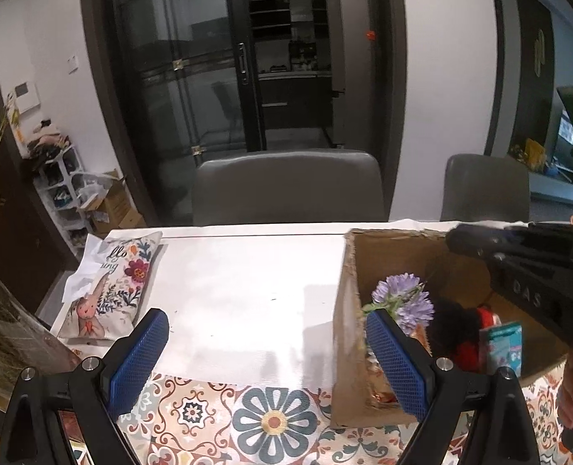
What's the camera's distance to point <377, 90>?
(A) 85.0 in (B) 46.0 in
(B) 46.0 in

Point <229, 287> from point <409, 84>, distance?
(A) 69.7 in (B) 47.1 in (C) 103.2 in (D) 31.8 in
(B) 47.1 in

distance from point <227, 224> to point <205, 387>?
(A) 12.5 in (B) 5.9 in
(A) 12.5 in

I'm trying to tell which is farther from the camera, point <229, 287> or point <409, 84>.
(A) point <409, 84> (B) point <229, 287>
(A) point <409, 84>

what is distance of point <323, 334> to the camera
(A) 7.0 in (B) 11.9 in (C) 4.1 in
(B) 11.9 in

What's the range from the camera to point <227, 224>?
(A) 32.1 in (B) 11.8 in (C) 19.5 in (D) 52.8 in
(C) 19.5 in

